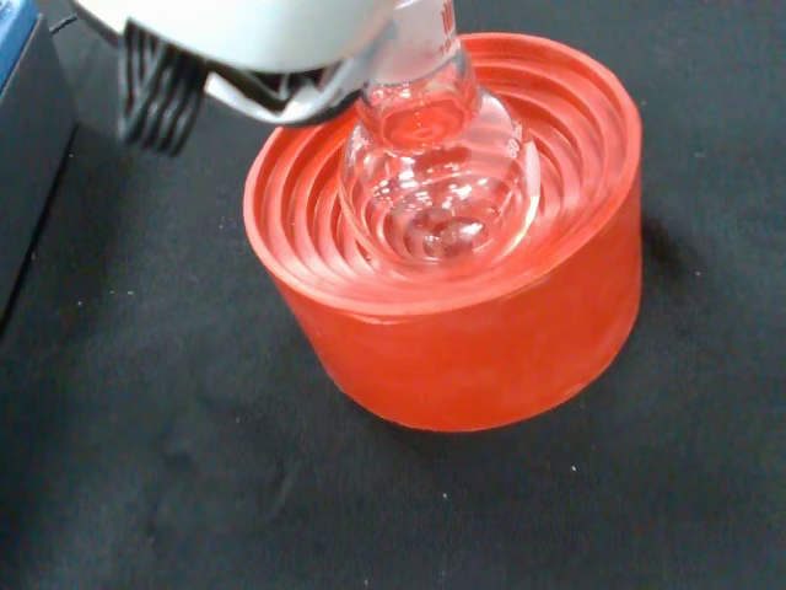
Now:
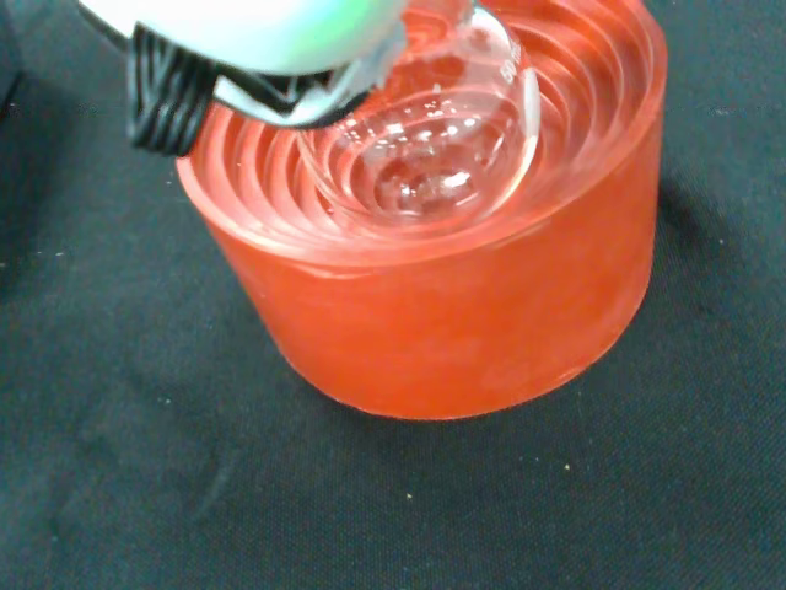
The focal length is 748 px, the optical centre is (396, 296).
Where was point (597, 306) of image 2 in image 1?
[594, 336]
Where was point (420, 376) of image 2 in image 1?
[450, 397]
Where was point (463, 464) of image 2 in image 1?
[488, 467]
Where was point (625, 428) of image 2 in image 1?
[621, 435]
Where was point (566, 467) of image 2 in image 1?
[573, 469]
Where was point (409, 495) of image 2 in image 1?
[445, 495]
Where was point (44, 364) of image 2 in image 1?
[128, 391]
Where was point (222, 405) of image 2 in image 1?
[283, 422]
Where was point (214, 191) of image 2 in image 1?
[275, 249]
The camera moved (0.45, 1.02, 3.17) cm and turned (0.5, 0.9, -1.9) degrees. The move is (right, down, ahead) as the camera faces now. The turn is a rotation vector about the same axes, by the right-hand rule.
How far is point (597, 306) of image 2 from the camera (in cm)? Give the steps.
Same point in image 1: (594, 336)
Lens distortion: small
Corrected for the turn = (594, 336) rotated by (-0.5, -0.9, 1.9) degrees = (580, 349)
Shift in y = 349 - 306 = 43 px
Pixels from centre = 349 - 296 = 53 px
Depth = (focal length × move down - pixels from centre × move ahead) / shift = (748 × 1.02 - 53 × 3.17) / 43 = (762.96 - 168.01) / 43 = 594.95 / 43 = 13.8 cm
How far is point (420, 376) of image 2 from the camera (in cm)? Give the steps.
Same point in image 1: (450, 397)
Lens distortion: small
Corrected for the turn = (450, 397) rotated by (-0.5, -0.9, 1.9) degrees = (435, 405)
Shift in y = 405 - 376 = 29 px
Pixels from centre = 405 - 296 = 109 px
Depth = (focal length × move down - pixels from centre × move ahead) / shift = (748 × 1.02 - 109 × 3.17) / 29 = (762.96 - 345.53) / 29 = 417.43 / 29 = 14.4 cm
